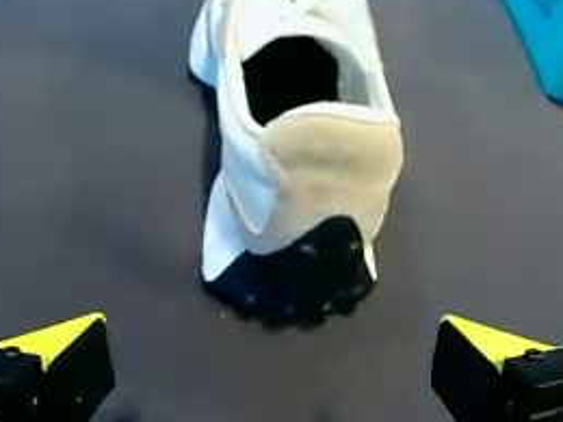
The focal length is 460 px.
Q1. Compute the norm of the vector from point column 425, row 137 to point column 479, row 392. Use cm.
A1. It's about 27.9 centimetres.

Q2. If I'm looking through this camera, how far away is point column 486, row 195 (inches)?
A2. It's roughly 12.3 inches from the lens.

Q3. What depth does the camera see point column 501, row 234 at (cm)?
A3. That's 29.5 centimetres.

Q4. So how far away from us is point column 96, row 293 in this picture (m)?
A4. Its depth is about 0.222 metres.

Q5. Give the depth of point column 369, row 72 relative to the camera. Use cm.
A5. That's 19.4 centimetres.

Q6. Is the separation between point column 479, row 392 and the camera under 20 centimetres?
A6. Yes.

